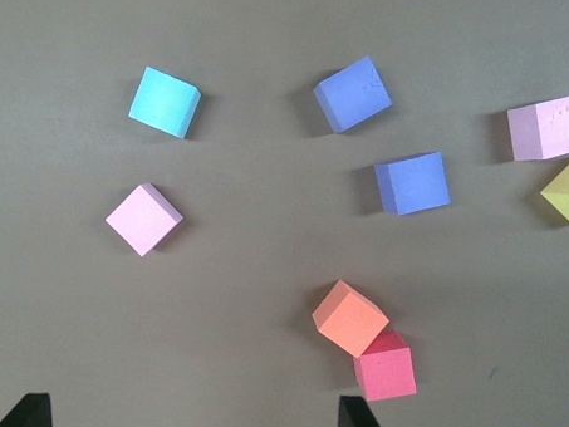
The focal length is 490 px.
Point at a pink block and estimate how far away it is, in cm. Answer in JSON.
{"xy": [143, 219], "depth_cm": 57.0}
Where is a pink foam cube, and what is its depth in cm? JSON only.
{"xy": [549, 128], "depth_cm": 53.4}
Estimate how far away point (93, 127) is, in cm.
61.5
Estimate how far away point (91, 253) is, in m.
0.64
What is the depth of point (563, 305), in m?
0.62
